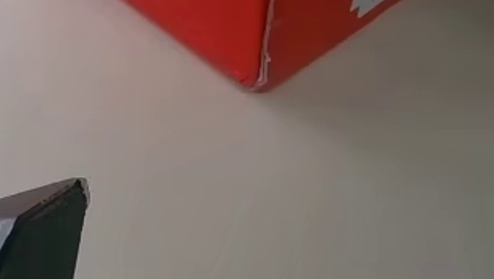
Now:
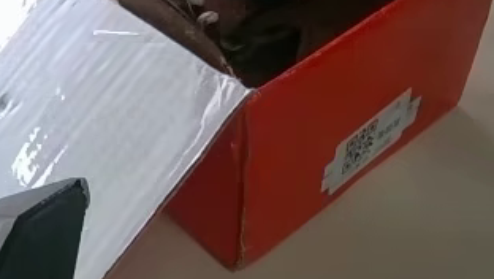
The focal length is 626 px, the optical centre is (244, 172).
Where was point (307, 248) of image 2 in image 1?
[329, 85]
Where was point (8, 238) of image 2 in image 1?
on the gripper
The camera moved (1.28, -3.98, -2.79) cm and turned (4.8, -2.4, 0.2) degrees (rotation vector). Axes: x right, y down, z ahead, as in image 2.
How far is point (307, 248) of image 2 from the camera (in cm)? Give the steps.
Same point in image 1: (329, 85)
Lens distortion: small
Corrected for the turn = (329, 85) rotated by (-4.8, 2.4, -0.2) degrees = (355, 137)
Shift in y = 137 − 248 = -111 px
Pixels from centre = 137 − 172 = -35 px
Depth = (focal length × move down − pixels from centre × move ahead) / shift = (626 × (-3.98) − (-35) × (-2.79)) / (-111) = (-2491.48 − 97.65) / (-111) = -2589.13 / (-111) = 23.3 cm
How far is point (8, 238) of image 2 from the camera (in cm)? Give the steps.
Same point in image 1: it moves with the camera, so can't triangulate
Depth ≈ 7.4 cm
